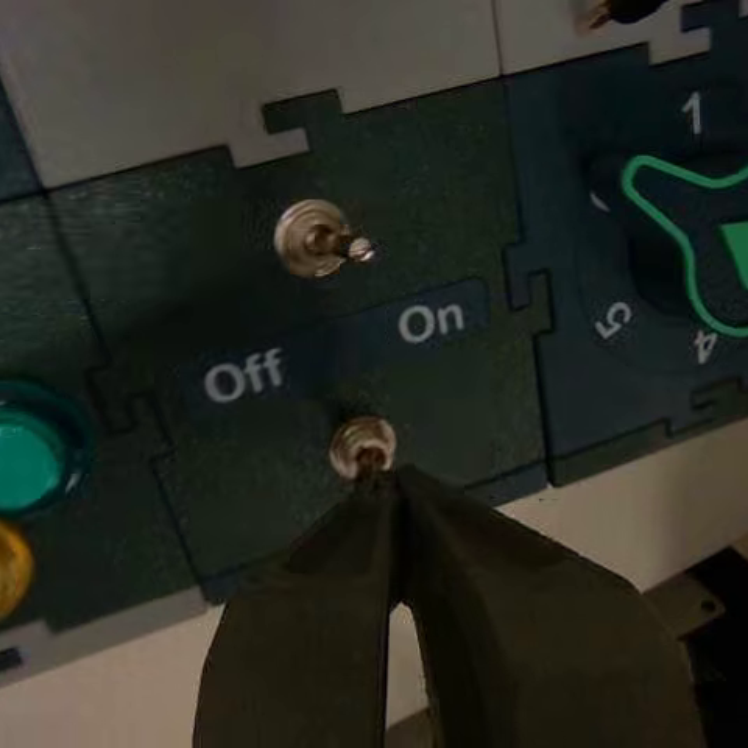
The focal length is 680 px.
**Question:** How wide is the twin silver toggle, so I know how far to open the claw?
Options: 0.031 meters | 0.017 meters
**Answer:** 0.017 meters

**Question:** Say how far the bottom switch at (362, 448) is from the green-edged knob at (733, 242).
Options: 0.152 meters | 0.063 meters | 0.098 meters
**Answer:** 0.098 meters

